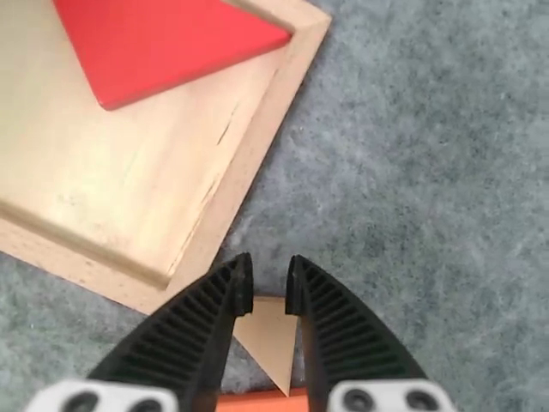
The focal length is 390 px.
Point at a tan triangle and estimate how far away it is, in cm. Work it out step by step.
Pixel: (268, 330)
Opposite edges: (239, 341), (293, 348)
Apparent size = sqrt((293 - 239)**2 + (348 - 341)**2) = 54 px
Physical size ~ 2.0 cm
Distance = focal length * physical size / apparent size = 390 * 2.0 / 54 = 14.4 cm
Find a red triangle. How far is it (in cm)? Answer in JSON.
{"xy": [155, 44], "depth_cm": 13.1}
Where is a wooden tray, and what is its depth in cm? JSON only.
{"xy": [129, 190], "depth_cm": 13.9}
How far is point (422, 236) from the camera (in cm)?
15.4
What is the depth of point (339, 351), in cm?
8.9
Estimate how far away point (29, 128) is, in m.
0.13
